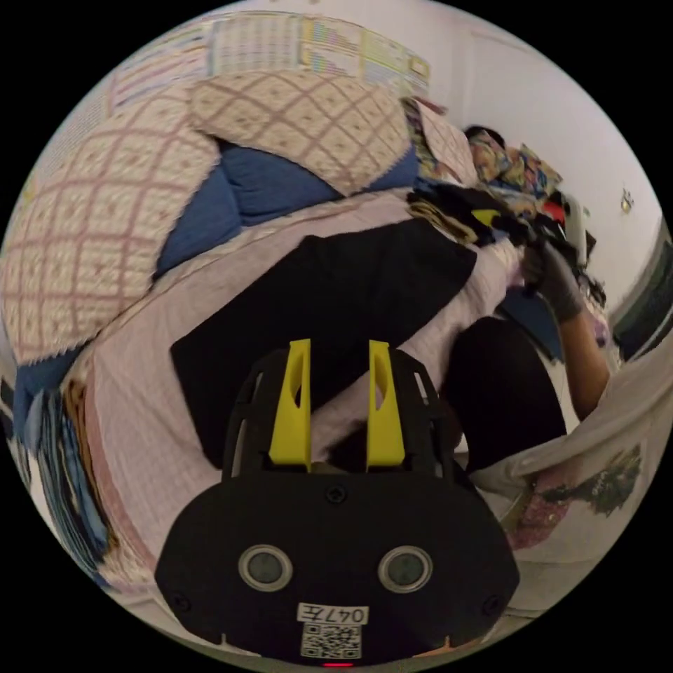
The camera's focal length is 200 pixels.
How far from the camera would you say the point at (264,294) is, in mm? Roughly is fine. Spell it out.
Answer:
Six hundred thirty-two millimetres
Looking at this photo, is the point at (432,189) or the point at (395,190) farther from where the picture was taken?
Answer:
The point at (395,190)
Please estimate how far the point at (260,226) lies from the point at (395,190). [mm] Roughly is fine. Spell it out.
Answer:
One thousand one hundred forty-eight millimetres
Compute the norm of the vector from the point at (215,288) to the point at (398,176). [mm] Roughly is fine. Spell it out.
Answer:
One thousand five hundred sixty-eight millimetres
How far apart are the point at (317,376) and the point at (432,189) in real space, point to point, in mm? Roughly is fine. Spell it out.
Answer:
One thousand four hundred thirty millimetres
